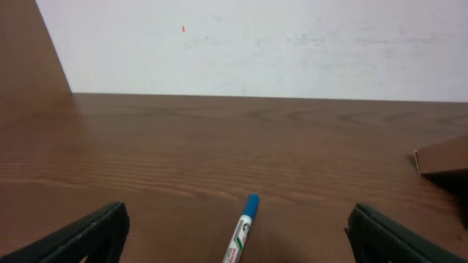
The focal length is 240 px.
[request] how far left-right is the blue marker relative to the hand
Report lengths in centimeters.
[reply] right 0.4
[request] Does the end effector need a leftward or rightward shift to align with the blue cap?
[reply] right
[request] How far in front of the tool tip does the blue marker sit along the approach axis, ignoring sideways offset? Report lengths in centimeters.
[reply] 10.9
